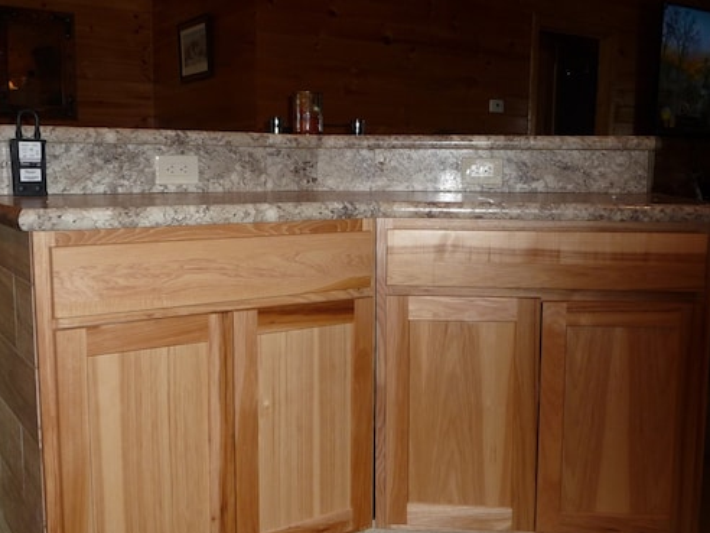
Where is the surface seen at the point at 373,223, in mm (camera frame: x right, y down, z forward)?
(42, -100, 1780)

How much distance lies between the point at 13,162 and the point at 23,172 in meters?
0.03

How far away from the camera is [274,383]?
1.70 meters

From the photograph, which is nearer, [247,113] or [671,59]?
[247,113]

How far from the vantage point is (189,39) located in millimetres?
5199

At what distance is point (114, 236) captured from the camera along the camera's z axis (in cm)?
144

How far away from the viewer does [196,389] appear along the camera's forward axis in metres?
1.60

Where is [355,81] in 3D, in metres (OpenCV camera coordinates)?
(0.00, -1.17, 4.88)

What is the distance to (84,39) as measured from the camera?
560cm

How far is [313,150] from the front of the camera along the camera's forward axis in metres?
2.21

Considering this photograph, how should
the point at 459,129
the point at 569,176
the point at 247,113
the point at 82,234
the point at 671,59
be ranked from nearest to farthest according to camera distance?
the point at 82,234 → the point at 569,176 → the point at 247,113 → the point at 459,129 → the point at 671,59

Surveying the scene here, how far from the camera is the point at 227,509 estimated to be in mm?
1672

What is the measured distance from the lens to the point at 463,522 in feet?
6.21

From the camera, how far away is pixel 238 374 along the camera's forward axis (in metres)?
1.64

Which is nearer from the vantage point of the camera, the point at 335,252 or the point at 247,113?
the point at 335,252

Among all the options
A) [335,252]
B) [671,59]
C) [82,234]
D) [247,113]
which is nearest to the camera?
[82,234]

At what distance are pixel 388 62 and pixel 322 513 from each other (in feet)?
12.4

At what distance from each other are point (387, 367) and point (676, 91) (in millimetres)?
5731

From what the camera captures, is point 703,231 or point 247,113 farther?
point 247,113

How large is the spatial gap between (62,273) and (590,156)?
1505mm

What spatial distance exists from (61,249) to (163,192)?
58 cm

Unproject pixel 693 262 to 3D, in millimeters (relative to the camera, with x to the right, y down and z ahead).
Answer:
(783, -10, 1781)

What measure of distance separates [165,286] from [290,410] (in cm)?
43
